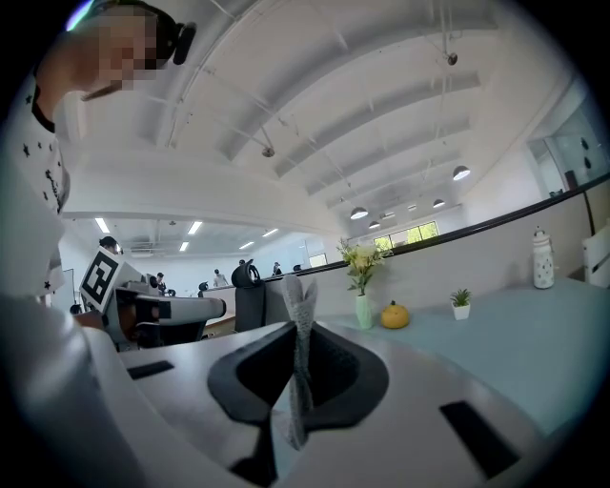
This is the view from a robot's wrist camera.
1. Need depth of the surface at (260,139) from the camera.
[A] 2.2 m [B] 3.8 m
A
2. For this image, determine the depth of the surface at (394,201).
[A] 5.0 m [B] 11.0 m
A
3. Looking at this photo, what's the depth of the surface at (318,170)?
[A] 8.0 m [B] 36.1 m [C] 17.0 m [D] 3.8 m
D
4. How much greater is the camera distance to the surface at (355,199) than to the surface at (247,211)?
[A] 0.6 m [B] 1.2 m [C] 2.5 m [D] 0.3 m
C
5. Need to know how much deeper the surface at (304,173) is than the surface at (221,202).
[A] 1.5 m [B] 3.3 m [C] 7.3 m
A
